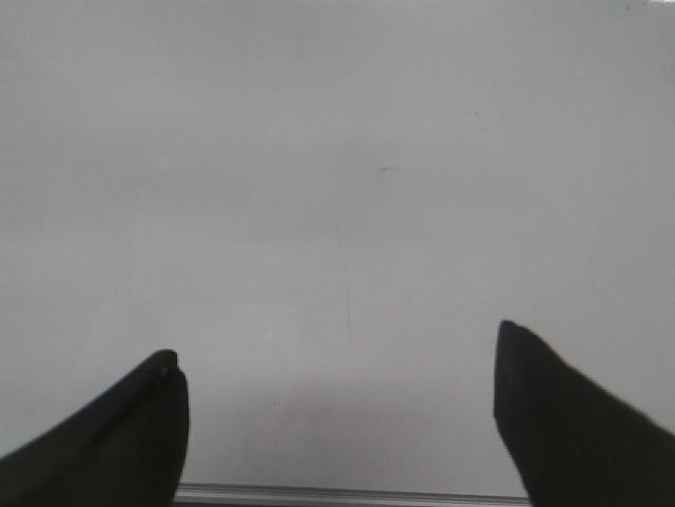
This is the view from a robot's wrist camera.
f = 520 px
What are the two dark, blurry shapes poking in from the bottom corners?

The gripper's fingers

In its own camera frame, must the tool tip rise or drop to point straight at the board seen at (339, 158)?

up

Does the TCP fall short of the board seen at (339, 158) after 8 centimetres along its heading? True or false?

true

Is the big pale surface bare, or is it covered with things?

It is bare, apart from a few faint marks.

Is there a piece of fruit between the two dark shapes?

No, there is no fruit between them.

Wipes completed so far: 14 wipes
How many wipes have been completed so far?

14 wipes

